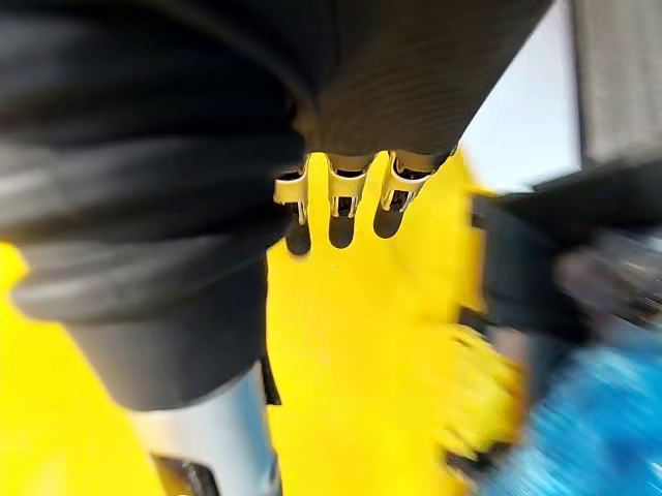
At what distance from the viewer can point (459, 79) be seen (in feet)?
0.214

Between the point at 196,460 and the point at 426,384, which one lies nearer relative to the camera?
the point at 196,460

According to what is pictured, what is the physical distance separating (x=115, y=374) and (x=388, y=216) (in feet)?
0.407

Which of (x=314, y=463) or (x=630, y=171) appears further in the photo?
(x=314, y=463)

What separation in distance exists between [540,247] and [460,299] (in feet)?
0.281

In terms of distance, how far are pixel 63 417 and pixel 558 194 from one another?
30.3cm

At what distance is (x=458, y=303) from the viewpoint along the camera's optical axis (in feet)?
0.794

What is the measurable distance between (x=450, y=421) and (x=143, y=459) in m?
0.194

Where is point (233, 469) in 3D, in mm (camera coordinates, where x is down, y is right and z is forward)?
(42, -18, 63)

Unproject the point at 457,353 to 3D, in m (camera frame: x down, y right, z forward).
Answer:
(0.065, 0.095, 0.220)

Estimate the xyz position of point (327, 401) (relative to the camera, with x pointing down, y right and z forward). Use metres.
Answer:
(0.102, 0.004, 0.227)

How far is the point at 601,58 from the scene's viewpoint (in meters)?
0.562

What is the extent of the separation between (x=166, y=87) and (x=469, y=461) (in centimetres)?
23.0

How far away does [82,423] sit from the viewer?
0.189 metres

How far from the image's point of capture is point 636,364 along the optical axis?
124 mm

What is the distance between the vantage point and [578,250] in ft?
0.507

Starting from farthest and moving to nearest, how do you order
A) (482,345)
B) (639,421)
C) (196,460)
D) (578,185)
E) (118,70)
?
1. (482,345)
2. (578,185)
3. (639,421)
4. (196,460)
5. (118,70)

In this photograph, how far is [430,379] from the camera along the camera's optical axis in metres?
0.241

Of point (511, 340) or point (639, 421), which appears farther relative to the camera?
point (511, 340)

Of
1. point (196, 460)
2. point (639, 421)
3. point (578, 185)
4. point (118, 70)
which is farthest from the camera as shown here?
point (578, 185)

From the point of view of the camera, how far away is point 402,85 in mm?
65

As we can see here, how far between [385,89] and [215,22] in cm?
3.9

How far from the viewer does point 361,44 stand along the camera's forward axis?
0.054 metres
